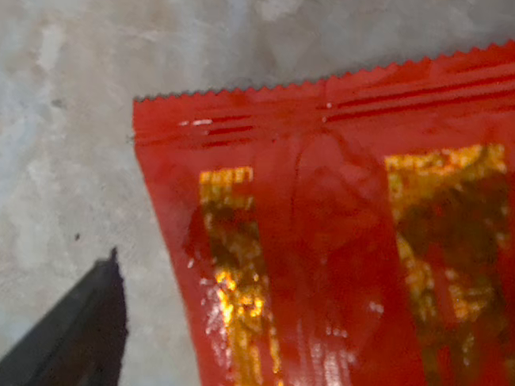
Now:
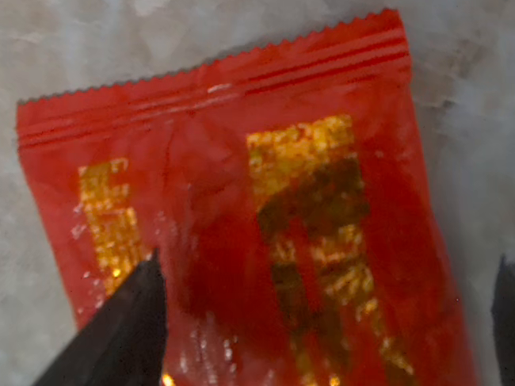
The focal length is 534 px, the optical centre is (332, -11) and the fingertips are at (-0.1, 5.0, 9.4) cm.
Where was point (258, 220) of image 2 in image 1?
[393, 244]
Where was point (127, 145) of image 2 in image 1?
[252, 154]
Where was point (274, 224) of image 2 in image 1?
[410, 250]
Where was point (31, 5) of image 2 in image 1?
[151, 3]
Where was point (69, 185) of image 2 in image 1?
[187, 188]
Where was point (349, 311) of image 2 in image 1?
[483, 340]
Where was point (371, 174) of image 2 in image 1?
out of view
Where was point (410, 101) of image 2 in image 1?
out of view
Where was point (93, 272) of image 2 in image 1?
[210, 280]
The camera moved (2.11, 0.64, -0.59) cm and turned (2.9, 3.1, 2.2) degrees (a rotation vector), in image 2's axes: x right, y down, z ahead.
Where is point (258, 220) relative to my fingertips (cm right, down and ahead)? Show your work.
Match in image 1: (393, 244)
Lens distortion: small
With the camera's turn undone = (393, 244) rotated by (-2.9, -3.1, -2.2) degrees = (376, 275)
Parallax in x = 376 − 258 = 118 px
Pixels from centre = 376 − 332 = 44 px
Depth = (focal length × move right − pixels from centre × move ahead) ÷ parallax = (534 × 2.11 − 44 × (-0.59)) ÷ 118 = (1126.74 − (-25.96)) ÷ 118 = 1152.7 ÷ 118 = 9.8 cm
Right of the camera ≈ -1.3 cm
Down from the camera ≈ 4.0 cm
From the fingertips = (right, down, depth) − fingertips = (-1.3, 4.0, 9.8) − (-0.1, 5.0, 9.4) = (-1.2, -1.0, 0.4) cm
Would the fingertips close on that exact spot? maybe
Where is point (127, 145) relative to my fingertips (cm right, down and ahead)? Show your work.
Match in image 1: (252, 154)
Lens distortion: small
With the camera's turn undone = (252, 154) rotated by (-2.9, -3.1, -2.2) degrees = (228, 189)
Parallax in x = 228 − 127 = 101 px
Pixels from centre = 228 − 332 = -104 px
Depth = (focal length × move right − pixels from centre × move ahead) ÷ parallax = (534 × 2.11 − (-104) × (-0.59)) ÷ 101 = (1126.74 − 61.36) ÷ 101 = 1065.38 ÷ 101 = 10.5 cm
Right of the camera ≈ -4.0 cm
Down from the camera ≈ 2.9 cm
From the fingertips = (right, down, depth) − fingertips = (-4.0, 2.9, 10.5) − (-0.1, 5.0, 9.4) = (-3.9, -2.1, 1.1) cm
Would the fingertips close on that exact spot? no
